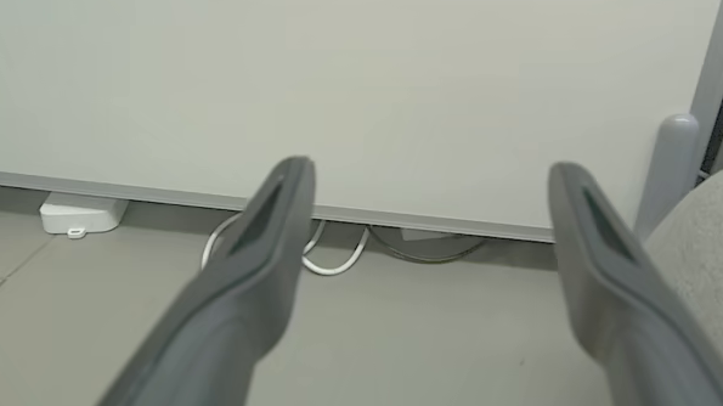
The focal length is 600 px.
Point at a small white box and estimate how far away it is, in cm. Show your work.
Pixel: (77, 214)
Opposite edges: (41, 213), (119, 221)
Size in pixels = sqrt((119 - 41)**2 + (221 - 213)**2) = 78 px
Actual size ~ 9.8 cm
Distance from the camera = focal length * actual size / size in pixels = 600 * 9.8 / 78 = 75.4 cm
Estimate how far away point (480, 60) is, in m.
0.611
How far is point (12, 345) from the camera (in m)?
0.618
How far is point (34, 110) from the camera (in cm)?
69.9
